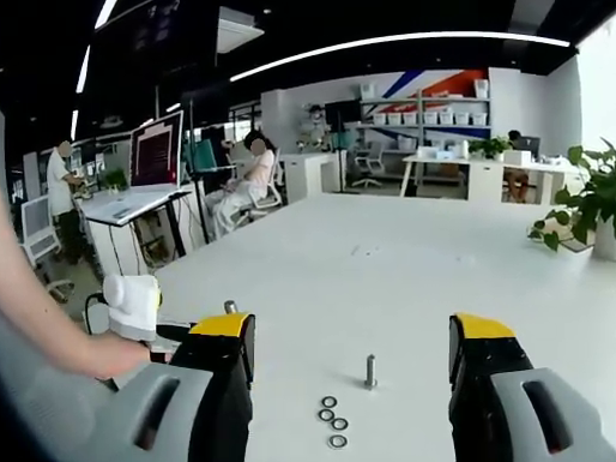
Query: For the thin stud at [370, 371] and the surface at [554, 126], whose distance to the camera is larger?
a) the thin stud at [370, 371]
b) the surface at [554, 126]
Result: b)
Query: Estimate how far the surface at [521, 175] lies from the thin stud at [370, 371] in the physical scene.
a) 35.91 m
b) 3.83 m
c) 17.03 m
d) 8.07 m
Result: b)
Query: For this image, determine the depth of the surface at [374, 72].
a) 10.54 m
b) 1.03 m
c) 2.24 m
d) 4.86 m
Result: d)
Query: Camera-wise, the surface at [536, 201] or the surface at [325, 349], which is closer?
a) the surface at [325, 349]
b) the surface at [536, 201]
Result: a)
Query: what's the real distance the surface at [536, 201] to the surface at [374, 72]
a) 2.28 m
b) 8.43 m
c) 4.39 m
d) 1.19 m
Result: c)
Query: How much distance separates the camera from the surface at [521, 175]?
a) 1.25 m
b) 2.58 m
Result: b)
